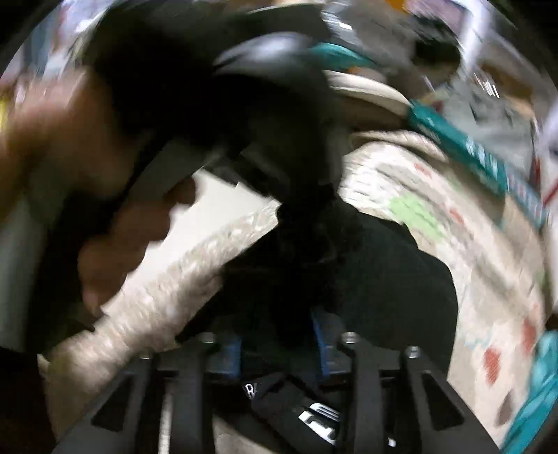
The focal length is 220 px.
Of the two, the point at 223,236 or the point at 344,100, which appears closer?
the point at 223,236

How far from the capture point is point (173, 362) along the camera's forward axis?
65 millimetres

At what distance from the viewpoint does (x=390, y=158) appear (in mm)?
353

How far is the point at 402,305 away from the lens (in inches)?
4.77

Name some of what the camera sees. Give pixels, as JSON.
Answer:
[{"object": "pants", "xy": [391, 279]}]

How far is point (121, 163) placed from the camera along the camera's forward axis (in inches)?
2.11

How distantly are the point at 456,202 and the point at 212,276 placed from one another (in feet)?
1.518

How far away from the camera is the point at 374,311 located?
0.119 meters

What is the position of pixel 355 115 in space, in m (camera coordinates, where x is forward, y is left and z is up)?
(0.433, -0.194, 0.306)

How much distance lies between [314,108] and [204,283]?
0.169m

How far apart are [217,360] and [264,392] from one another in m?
0.040

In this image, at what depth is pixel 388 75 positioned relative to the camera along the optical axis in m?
0.503

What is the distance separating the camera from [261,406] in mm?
86

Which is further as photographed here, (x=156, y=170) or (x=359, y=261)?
(x=359, y=261)

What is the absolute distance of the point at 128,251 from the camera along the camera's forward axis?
6.6cm

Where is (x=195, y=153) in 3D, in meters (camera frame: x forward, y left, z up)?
(0.072, 0.030, 0.033)

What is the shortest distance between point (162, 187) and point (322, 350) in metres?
0.088
